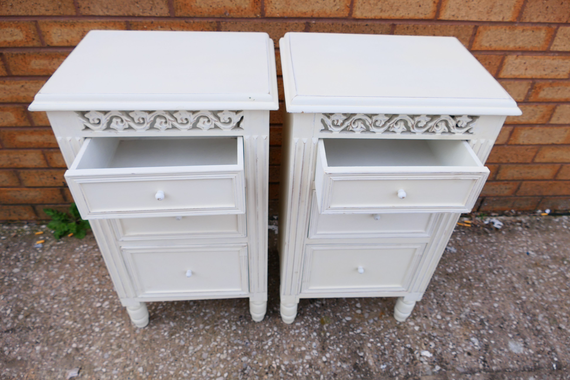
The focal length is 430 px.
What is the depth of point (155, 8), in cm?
99.7
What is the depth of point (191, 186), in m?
0.700
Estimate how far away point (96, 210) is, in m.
0.711
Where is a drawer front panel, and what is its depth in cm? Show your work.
Location: (154, 181)
Edges: (66, 179), (244, 188)
Size in the image = sqrt((244 - 66)^2 + (188 - 179)^2) = 178 px
True size: about 28.9 cm
Distance from the camera = focal length * true size / size in the image = 430 * 28.9 / 178 = 69.8 cm
